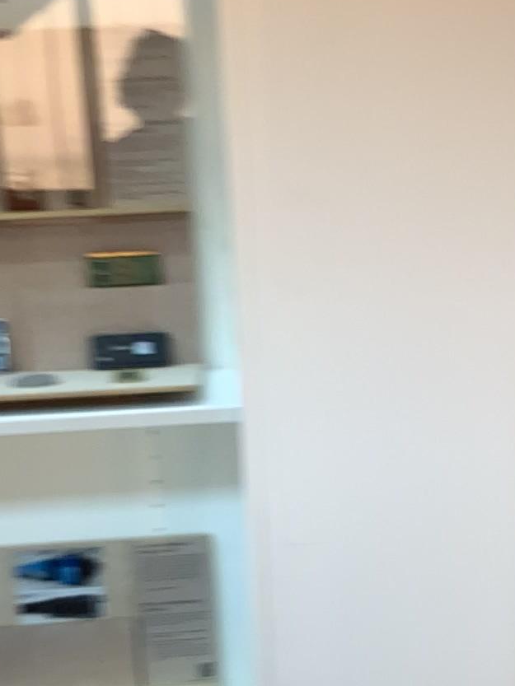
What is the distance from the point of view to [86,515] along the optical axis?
8.40ft

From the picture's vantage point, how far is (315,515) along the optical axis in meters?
2.21

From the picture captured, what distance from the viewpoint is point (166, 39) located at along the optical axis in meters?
2.40

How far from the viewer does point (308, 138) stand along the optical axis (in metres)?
2.10

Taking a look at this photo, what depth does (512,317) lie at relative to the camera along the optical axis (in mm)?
2176

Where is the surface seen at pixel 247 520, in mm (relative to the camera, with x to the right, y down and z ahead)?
(-18, 299, 2212)

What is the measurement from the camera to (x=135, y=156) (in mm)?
2398

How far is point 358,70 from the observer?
209 centimetres

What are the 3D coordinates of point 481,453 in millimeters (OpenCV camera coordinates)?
(373, 183, 2190)

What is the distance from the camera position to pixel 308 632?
224 centimetres

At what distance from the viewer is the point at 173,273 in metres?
2.45

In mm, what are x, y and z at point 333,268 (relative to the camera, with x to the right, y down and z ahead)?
(122, -118, 2138)
